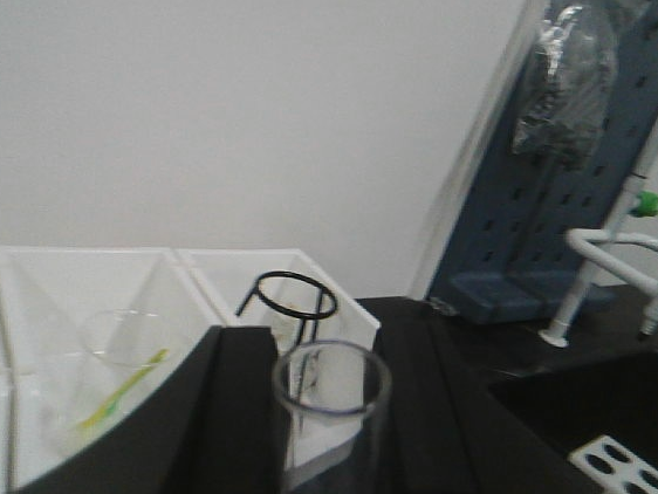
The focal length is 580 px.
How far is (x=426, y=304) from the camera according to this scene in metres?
0.908

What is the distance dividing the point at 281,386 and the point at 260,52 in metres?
0.541

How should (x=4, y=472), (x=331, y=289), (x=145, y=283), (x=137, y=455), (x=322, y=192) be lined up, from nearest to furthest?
(x=137, y=455), (x=4, y=472), (x=145, y=283), (x=331, y=289), (x=322, y=192)

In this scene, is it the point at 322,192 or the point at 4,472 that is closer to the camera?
the point at 4,472

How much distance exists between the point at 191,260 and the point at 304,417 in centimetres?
48.8

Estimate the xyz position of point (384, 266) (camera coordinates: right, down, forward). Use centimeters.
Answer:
(8.1, 2.9, 85.9)

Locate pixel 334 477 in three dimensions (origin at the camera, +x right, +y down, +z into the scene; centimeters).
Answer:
(0.1, 3.3, 8.6)

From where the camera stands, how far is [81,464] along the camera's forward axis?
0.243 feet

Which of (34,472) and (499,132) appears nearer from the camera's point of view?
(34,472)

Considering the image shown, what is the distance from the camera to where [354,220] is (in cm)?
77.9

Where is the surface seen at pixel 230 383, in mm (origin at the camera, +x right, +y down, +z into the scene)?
(-17, 23, 100)

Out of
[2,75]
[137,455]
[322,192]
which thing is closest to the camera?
[137,455]

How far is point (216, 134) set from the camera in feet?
1.976

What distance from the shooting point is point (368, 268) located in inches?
33.13

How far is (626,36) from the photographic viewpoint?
0.838 meters

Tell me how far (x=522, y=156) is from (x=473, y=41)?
20.4 cm

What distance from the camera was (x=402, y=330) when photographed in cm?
11.3

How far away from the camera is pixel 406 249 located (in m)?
0.870

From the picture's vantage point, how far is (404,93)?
2.358 feet

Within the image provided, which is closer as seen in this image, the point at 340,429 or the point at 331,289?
the point at 340,429

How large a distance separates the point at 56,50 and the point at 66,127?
6.8 cm

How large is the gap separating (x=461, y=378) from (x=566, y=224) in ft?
3.285

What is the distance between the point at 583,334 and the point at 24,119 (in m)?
0.889
